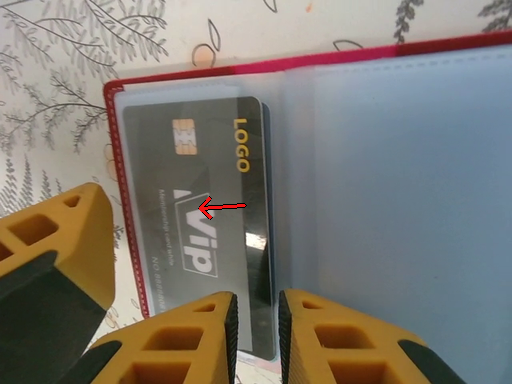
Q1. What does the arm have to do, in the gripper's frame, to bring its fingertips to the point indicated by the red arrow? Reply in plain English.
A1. The point indicated by the red arrow is 0.7 inches to the left, 0.9 inches up and 0.8 inches forward.

